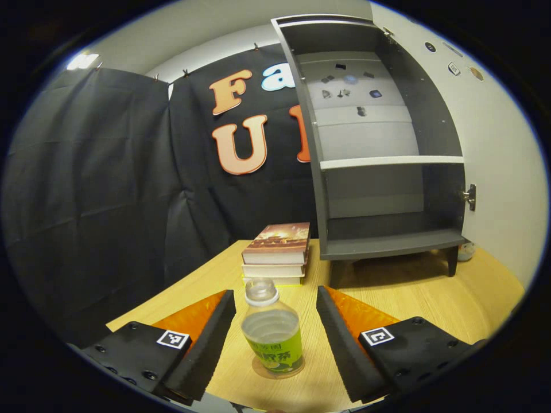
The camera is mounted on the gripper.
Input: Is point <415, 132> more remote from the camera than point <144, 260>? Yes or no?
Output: no
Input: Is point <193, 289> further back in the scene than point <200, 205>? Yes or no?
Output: no
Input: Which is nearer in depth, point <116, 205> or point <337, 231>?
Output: point <337, 231>
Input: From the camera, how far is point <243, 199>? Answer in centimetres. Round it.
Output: 90 centimeters
